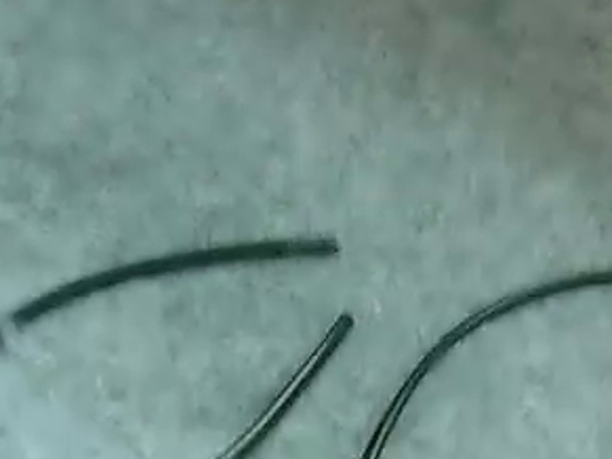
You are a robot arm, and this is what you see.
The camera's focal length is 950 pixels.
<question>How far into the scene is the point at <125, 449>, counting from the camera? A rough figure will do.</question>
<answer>About 10 in.</answer>
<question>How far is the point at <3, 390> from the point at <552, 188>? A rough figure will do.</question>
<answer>About 6 in.</answer>
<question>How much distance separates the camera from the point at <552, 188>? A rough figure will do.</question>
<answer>About 11 in.</answer>
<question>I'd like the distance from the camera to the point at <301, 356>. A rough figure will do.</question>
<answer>About 10 in.</answer>
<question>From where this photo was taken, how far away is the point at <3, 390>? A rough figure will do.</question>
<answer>About 10 in.</answer>
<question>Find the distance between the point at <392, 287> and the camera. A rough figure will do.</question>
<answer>About 10 in.</answer>
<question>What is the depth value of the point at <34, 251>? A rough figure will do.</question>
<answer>About 11 in.</answer>
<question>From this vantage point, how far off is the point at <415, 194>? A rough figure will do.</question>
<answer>About 11 in.</answer>
